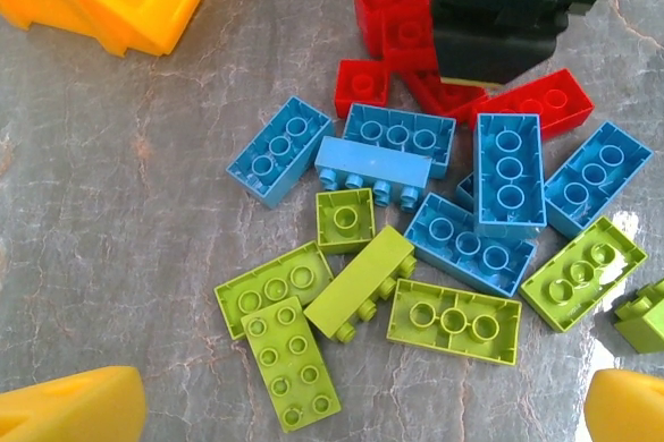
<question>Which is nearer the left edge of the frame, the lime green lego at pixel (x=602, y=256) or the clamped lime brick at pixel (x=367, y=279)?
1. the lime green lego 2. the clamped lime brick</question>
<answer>2</answer>
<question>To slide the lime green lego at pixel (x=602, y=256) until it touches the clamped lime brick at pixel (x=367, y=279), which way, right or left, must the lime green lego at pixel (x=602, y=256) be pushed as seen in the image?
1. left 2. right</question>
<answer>1</answer>
